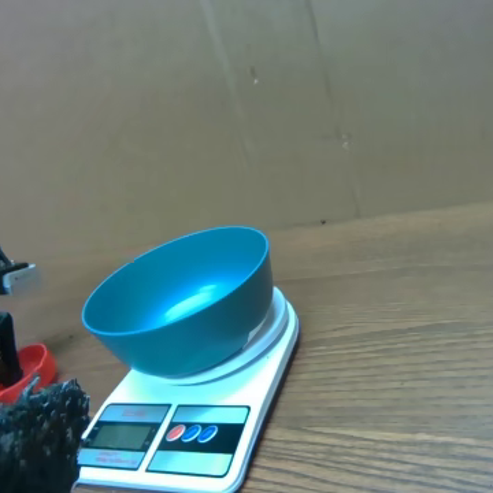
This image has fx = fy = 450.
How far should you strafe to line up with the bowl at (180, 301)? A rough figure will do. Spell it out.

Five inches to the left

